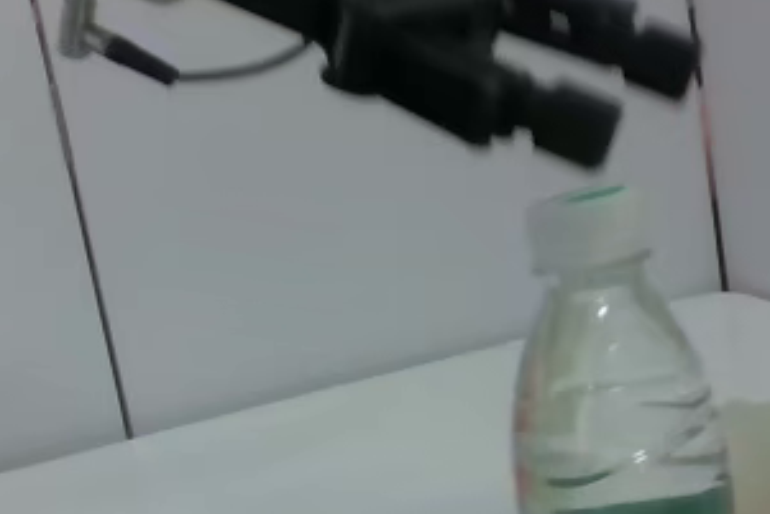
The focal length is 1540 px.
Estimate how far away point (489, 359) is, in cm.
95.2
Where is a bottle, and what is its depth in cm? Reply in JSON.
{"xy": [617, 436], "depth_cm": 41.2}
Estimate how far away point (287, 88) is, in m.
0.92
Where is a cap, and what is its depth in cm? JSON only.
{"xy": [579, 231], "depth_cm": 40.8}
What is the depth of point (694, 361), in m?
0.43
